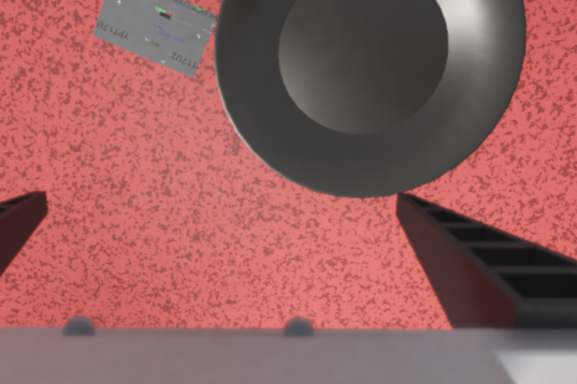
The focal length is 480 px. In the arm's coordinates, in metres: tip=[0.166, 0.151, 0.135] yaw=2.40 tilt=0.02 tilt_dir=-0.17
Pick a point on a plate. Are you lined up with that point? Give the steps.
Plate: pixel (370, 41)
Where the gripper would land: (247, 76)
Offset right in the image: about 0.096 m
Offset up in the image: about 0.027 m
Image right, in the arm's axes = (cos(yaw), sin(yaw)) = (cos(2.40), sin(2.40)) = (-0.737, 0.675)
Image up, in the arm's axes = (-sin(yaw), cos(yaw)) = (-0.675, -0.737)
Move = offset right * image right + offset up * image up = 0.096 * (-0.737, 0.675) + 0.027 * (-0.675, -0.737) = (-0.089, 0.045) m
New position = tip + move = (0.166, 0.151) + (-0.089, 0.045) = (0.077, 0.196) m
Distance to move = sqrt((-0.089)^2 + 0.045^2) = 0.100 m
Lined up (within 0.02 m)? 0.100 >= 0.02, so no
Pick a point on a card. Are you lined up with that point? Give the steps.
Card: pixel (154, 24)
Where the gripper would land: (247, 76)
Offset right in the image: about -0.073 m
Offset up in the image: about 0.039 m
Image right, in the arm's axes = (cos(yaw), sin(yaw)) = (cos(2.40), sin(2.40)) = (-0.737, 0.675)
Image up, in the arm's axes = (-sin(yaw), cos(yaw)) = (-0.675, -0.737)
Move = offset right * image right + offset up * image up = -0.073 * (-0.737, 0.675) + 0.039 * (-0.675, -0.737) = (0.027, -0.078) m
New position = tip + move = (0.166, 0.151) + (0.027, -0.078) = (0.193, 0.073) m
Distance to move = sqrt(0.027^2 + (-0.078)^2) = 0.083 m
Lined up (within 0.02 m)? 0.083 >= 0.02, so no
